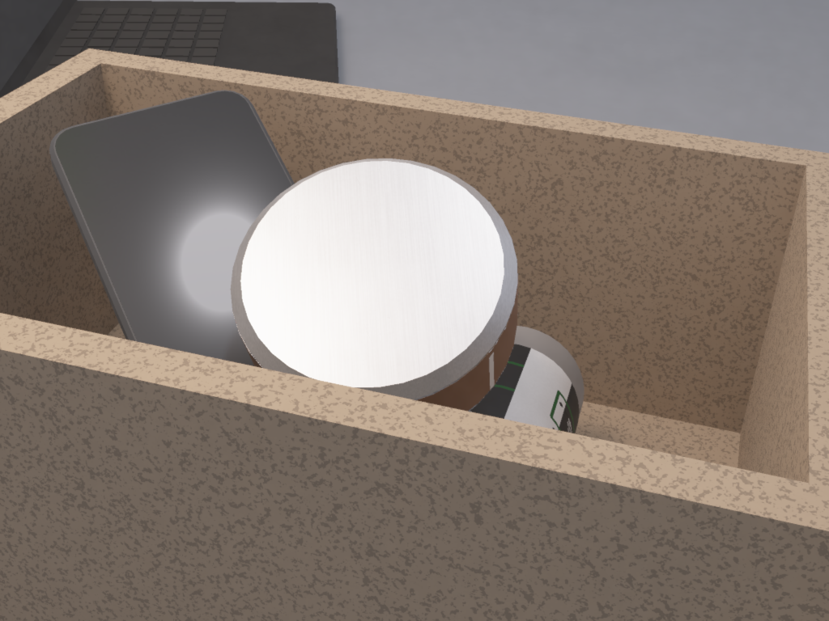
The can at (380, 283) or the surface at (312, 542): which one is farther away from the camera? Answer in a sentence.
Seen from the camera, of the can at (380, 283) and the surface at (312, 542) the further one is the can at (380, 283).

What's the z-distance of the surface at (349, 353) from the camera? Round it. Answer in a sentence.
The depth of the surface at (349, 353) is 30 cm.

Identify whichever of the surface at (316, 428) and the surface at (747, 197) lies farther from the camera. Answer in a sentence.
When the surface at (316, 428) and the surface at (747, 197) are compared by camera distance, the farther is the surface at (747, 197).

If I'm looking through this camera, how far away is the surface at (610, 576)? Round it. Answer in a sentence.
In camera coordinates, the surface at (610, 576) has a depth of 24 cm.

